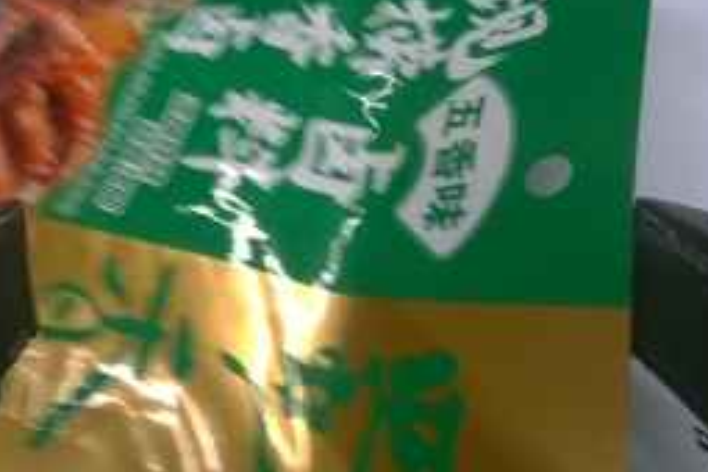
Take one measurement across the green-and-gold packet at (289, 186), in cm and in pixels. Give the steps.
Physical size ~ 12.7 cm
Edge pixels: (59, 186), (631, 186)
Size in pixels = 631 - 59 = 572 px
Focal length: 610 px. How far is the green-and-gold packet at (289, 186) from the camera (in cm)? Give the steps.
Distance = focal length * physical size / size in pixels = 610 * 12.7 / 572 = 13.5 cm
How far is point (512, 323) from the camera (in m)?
0.107
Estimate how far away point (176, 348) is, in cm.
12.6
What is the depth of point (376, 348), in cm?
11.5
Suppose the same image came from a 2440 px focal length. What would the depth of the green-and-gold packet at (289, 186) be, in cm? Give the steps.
Distance = focal length * physical size / size in pixels = 2440 * 12.7 / 572 = 54.2 cm
